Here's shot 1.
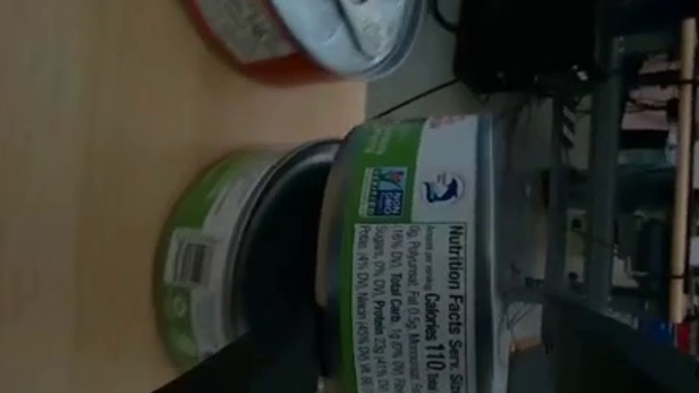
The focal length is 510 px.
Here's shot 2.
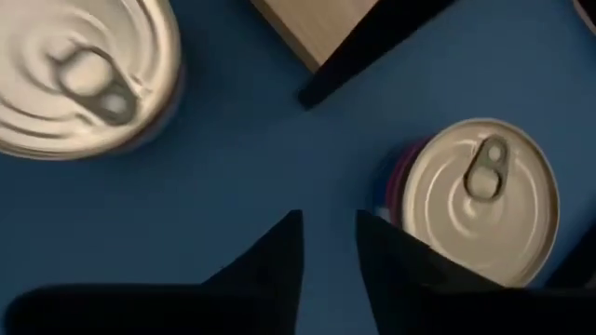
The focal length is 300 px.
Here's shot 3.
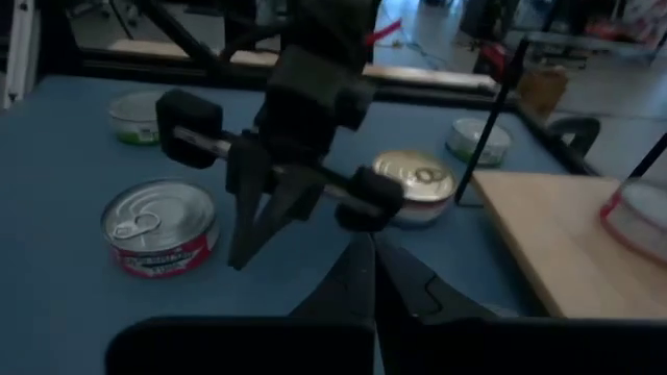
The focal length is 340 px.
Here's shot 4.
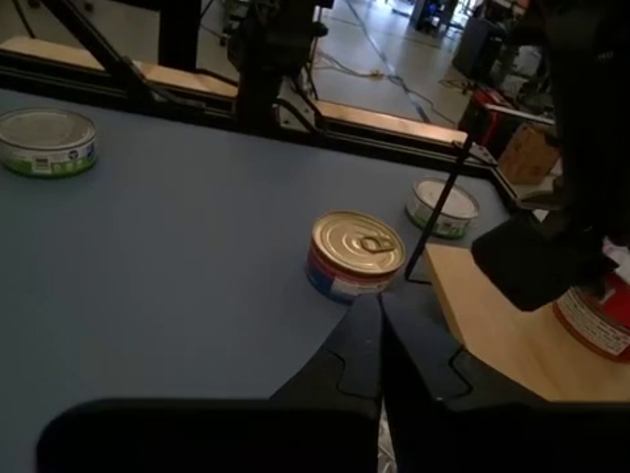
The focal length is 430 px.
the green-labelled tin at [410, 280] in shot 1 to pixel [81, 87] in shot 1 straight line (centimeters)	9.1
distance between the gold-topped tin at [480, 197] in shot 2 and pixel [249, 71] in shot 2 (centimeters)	13.2
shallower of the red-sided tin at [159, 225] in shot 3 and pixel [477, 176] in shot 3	red-sided tin at [159, 225] in shot 3
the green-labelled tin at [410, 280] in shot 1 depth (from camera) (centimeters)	9.6
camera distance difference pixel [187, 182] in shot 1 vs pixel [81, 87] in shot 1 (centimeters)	2.3
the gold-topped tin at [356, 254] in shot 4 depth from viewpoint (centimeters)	36.8
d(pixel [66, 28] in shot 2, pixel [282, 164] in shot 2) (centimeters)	10.7
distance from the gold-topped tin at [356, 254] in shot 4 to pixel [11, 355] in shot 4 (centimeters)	25.3
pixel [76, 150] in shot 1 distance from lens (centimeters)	12.6
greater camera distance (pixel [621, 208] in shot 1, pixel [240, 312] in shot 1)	pixel [621, 208] in shot 1
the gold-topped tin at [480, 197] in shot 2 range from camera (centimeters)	14.1
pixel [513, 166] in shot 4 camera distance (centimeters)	275.5
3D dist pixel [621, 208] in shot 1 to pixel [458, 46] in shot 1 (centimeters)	120.0
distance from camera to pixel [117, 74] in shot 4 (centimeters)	52.3
